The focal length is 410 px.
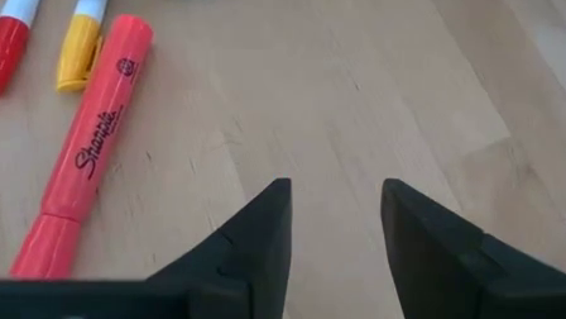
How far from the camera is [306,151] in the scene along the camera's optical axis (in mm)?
193

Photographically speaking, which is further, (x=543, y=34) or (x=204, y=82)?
(x=543, y=34)

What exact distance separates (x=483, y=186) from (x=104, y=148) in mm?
173

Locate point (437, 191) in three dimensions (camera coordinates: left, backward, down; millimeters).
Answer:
(-74, -194, 15)

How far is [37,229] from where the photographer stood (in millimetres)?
157

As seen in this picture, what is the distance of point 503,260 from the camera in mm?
65

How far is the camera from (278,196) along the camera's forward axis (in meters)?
0.09

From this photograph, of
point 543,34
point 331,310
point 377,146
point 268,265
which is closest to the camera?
point 268,265

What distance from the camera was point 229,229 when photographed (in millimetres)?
78

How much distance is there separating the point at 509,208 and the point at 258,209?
0.517ft

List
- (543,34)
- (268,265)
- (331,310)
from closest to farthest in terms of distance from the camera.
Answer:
(268,265) < (331,310) < (543,34)

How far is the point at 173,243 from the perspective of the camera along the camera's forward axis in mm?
173

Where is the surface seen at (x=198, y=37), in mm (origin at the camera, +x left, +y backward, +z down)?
(42, -206, -61)

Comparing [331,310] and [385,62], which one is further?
[385,62]

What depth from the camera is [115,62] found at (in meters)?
0.18

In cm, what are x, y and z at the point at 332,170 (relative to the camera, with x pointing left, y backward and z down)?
(-2.3, -19.1, 0.5)

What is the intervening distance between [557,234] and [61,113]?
23.7 cm

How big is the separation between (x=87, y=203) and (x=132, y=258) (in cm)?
2.8

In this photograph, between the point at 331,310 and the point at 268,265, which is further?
the point at 331,310

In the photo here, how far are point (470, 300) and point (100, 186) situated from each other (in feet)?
0.51

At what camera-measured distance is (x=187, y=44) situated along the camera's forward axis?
0.20 m

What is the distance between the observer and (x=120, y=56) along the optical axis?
18.0cm
